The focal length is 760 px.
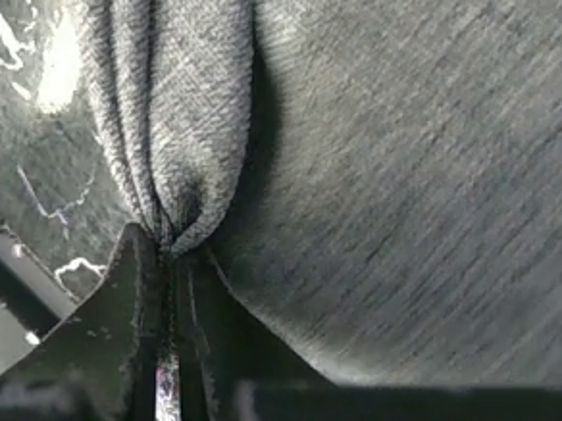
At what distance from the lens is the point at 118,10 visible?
0.12 metres

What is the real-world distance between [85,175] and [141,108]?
0.07 meters

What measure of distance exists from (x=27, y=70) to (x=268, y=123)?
8.1cm

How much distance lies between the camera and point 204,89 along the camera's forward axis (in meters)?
0.12

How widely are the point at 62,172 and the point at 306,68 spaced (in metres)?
0.10

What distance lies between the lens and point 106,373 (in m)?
0.08

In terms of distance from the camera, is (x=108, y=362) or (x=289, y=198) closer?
(x=108, y=362)

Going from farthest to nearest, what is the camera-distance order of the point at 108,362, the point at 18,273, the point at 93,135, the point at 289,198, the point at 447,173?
the point at 18,273 → the point at 93,135 → the point at 289,198 → the point at 447,173 → the point at 108,362

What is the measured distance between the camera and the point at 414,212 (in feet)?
0.41

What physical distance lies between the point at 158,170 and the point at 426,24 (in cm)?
5.2

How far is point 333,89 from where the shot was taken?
0.12m

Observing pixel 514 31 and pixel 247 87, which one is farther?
pixel 247 87

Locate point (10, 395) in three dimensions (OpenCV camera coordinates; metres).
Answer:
(-0.012, 0.008, 0.033)

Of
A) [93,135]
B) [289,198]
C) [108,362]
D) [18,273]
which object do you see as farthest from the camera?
[18,273]

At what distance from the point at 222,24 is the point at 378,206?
4.0 centimetres

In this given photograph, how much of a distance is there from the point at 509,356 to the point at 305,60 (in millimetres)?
59

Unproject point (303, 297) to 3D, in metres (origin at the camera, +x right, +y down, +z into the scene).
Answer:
(0.004, 0.017, 0.150)

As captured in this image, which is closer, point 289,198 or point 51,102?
point 289,198

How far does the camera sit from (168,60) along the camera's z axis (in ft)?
0.40

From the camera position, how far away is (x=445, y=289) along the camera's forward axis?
131mm

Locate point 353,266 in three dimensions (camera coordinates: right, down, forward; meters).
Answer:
(0.012, 0.010, 0.139)

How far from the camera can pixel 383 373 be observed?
0.494 ft

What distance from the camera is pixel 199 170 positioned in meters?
0.13
